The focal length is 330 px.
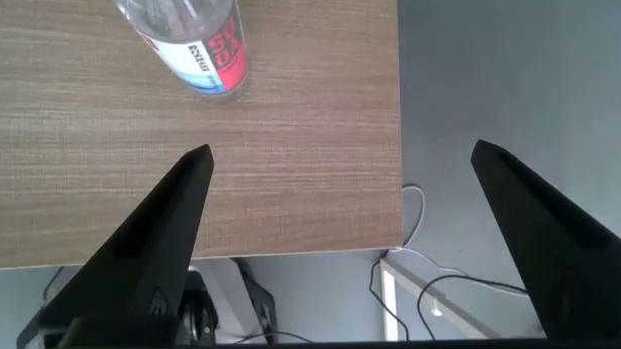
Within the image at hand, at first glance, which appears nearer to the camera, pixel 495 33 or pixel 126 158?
pixel 126 158

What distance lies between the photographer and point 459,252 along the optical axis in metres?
1.17

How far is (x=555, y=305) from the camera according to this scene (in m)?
0.08

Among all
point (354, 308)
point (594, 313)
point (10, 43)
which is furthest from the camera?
point (354, 308)

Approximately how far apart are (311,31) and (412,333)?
3.536 feet

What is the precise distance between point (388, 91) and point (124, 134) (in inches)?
10.21

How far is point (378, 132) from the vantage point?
339mm

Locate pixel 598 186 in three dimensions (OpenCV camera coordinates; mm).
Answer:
(1101, 45, 1241)

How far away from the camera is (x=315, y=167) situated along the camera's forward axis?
329 mm

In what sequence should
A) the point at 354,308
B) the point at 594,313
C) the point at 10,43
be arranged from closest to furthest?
the point at 594,313
the point at 10,43
the point at 354,308

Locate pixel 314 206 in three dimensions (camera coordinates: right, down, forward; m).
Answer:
(0.004, 0.032, 0.329)

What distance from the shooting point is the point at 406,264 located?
1.14 metres

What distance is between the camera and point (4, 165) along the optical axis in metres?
0.29

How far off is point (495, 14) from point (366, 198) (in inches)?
48.04

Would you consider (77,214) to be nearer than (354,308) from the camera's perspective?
Yes

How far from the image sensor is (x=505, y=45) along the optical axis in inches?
47.02

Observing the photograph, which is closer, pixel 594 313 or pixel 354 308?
pixel 594 313

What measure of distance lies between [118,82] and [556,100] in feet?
4.77

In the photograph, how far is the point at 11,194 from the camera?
29.1 centimetres

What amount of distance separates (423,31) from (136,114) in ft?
3.64

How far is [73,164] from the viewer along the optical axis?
298 millimetres

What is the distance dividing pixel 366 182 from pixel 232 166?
134mm

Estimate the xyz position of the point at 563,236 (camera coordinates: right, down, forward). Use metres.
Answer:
(0.059, 0.015, 0.076)
